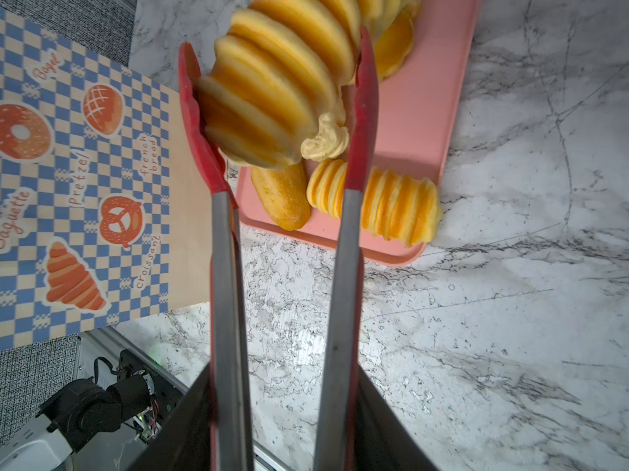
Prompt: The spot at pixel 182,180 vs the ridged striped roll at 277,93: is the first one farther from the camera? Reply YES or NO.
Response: YES

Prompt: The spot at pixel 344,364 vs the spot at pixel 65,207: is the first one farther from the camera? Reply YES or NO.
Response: NO

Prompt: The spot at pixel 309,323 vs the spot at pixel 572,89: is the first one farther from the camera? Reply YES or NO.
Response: YES

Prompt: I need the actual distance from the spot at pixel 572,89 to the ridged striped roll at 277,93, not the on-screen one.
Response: 28.4 cm

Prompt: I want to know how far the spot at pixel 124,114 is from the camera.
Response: 27.1 cm

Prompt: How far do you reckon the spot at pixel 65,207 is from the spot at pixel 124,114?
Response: 11.7 cm

